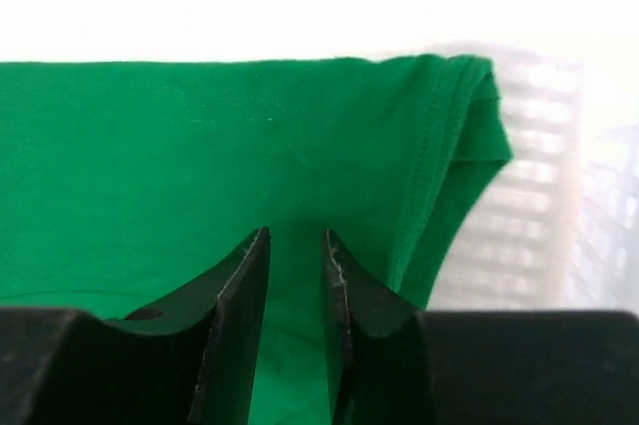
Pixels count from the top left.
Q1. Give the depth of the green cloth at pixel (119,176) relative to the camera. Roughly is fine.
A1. approximately 171 mm

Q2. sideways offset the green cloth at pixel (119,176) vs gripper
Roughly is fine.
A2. left 72 mm

